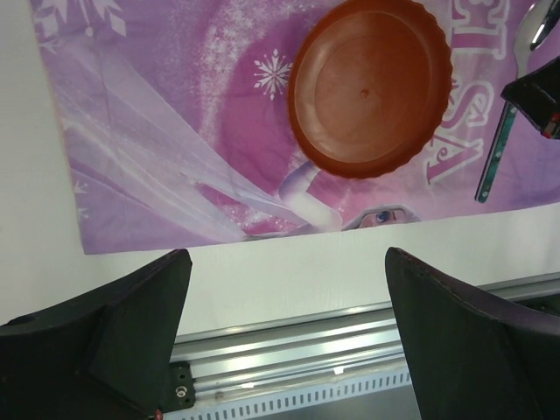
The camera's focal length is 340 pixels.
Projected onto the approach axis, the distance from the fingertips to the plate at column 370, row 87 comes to 24.1 cm.
